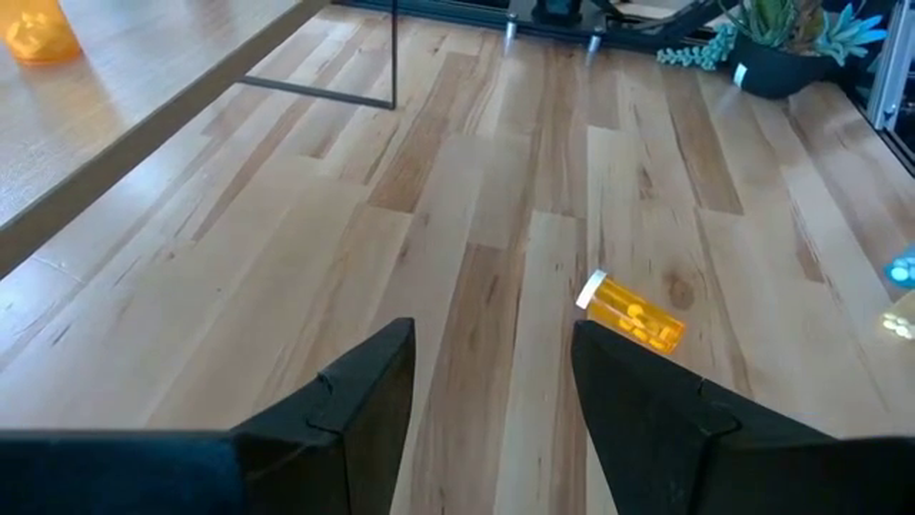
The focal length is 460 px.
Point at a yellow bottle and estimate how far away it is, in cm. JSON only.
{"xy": [618, 308], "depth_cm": 29.4}
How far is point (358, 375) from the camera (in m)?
0.075
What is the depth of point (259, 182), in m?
0.367
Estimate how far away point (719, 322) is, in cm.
30.8
